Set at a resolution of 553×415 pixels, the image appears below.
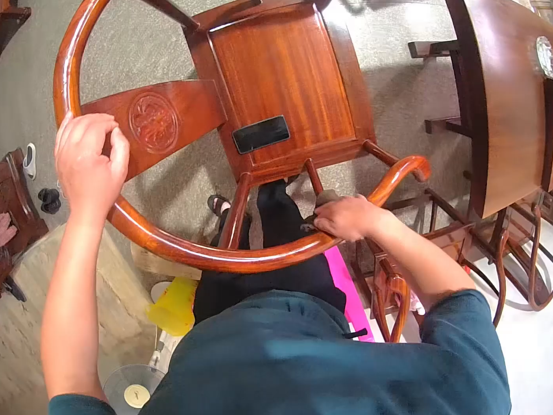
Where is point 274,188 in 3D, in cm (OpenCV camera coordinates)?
(-0.8, -9.0, 117.4)

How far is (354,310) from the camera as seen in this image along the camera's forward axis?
2.893 feet

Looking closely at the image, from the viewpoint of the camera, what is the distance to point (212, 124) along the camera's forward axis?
55.4 cm

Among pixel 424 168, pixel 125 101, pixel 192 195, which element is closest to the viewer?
pixel 125 101

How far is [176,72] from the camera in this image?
3.255 feet

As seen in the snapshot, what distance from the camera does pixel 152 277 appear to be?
1594 millimetres

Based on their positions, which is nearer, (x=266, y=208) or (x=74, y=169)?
(x=74, y=169)

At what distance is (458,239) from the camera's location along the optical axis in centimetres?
104.0

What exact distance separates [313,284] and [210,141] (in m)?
0.917

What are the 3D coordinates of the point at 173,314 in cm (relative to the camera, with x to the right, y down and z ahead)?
(-58.5, 61.9, 120.6)

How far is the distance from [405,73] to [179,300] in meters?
1.767

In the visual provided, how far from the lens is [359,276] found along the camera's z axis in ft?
4.798

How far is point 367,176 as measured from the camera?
131.2cm

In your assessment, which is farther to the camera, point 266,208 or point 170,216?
point 170,216

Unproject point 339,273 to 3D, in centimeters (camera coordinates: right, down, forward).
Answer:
(28.1, 29.0, 102.2)

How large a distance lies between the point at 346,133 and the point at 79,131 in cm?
69.6

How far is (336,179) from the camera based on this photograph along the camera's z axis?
1.293 meters

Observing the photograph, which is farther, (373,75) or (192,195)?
(192,195)

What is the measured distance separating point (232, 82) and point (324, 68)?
10.97 inches

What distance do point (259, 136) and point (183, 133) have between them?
302mm

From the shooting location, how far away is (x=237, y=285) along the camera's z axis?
21.16 inches

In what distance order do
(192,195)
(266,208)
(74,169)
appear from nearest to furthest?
(74,169) → (266,208) → (192,195)

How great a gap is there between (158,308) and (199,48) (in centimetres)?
134.5
